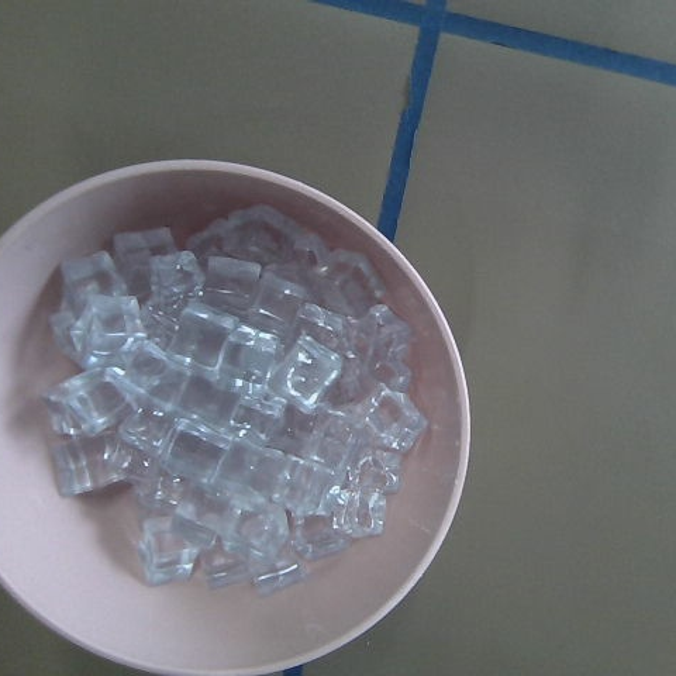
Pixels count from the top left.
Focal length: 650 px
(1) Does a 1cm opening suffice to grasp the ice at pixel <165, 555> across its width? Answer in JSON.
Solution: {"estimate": false}
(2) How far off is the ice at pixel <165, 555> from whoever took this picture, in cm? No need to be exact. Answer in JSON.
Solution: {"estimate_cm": 30}
